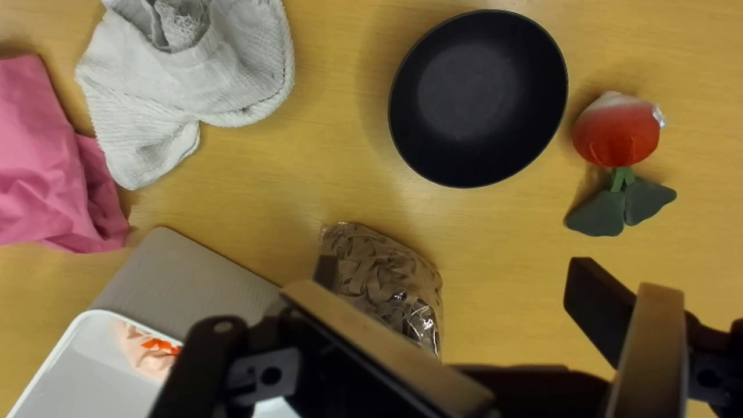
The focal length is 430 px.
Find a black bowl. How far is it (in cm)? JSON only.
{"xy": [478, 96], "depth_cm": 45.4}
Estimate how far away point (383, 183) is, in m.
0.511
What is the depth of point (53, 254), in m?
0.530
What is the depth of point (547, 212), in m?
0.550
